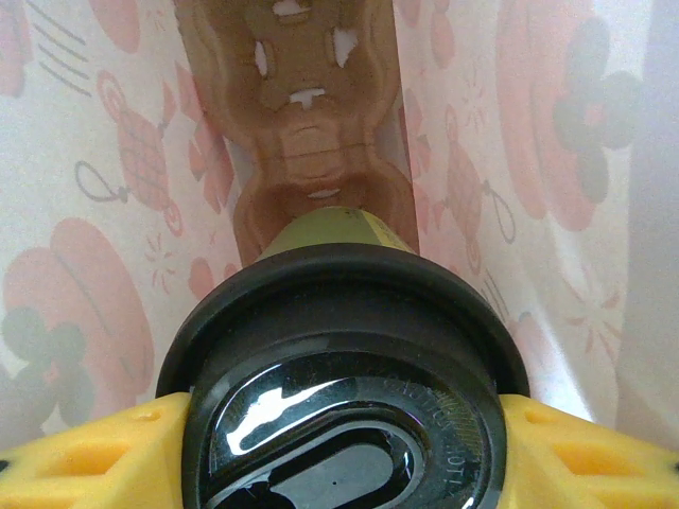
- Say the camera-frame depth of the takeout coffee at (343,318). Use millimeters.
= 77
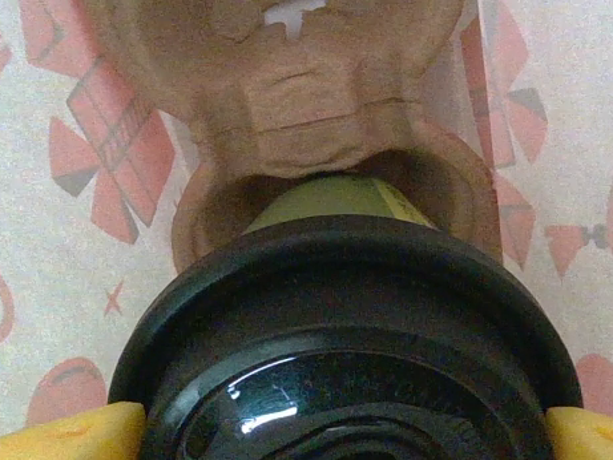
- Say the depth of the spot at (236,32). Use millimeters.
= 169
